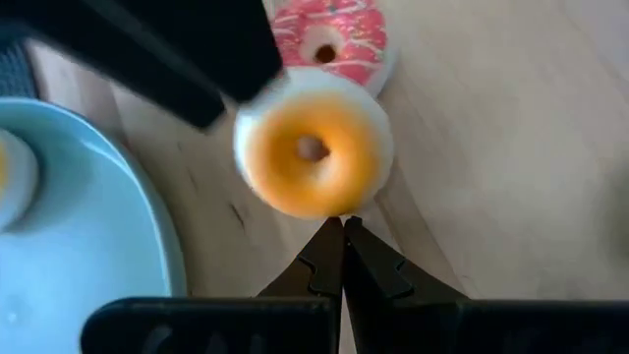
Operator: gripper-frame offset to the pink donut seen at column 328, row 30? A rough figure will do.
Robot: 1 centimeter left; 7 centimeters up; 3 centimeters forward.
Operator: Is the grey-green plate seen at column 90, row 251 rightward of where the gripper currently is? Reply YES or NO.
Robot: NO
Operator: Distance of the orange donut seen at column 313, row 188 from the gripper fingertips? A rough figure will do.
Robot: approx 2 centimeters
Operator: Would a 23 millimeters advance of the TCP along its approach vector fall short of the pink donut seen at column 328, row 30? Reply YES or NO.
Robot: YES
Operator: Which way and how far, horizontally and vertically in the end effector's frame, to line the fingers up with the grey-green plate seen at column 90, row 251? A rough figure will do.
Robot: 11 centimeters left; 2 centimeters down.
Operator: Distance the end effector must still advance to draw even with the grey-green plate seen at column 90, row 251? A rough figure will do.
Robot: About 2 centimeters.
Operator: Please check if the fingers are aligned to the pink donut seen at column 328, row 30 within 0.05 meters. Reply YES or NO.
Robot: NO
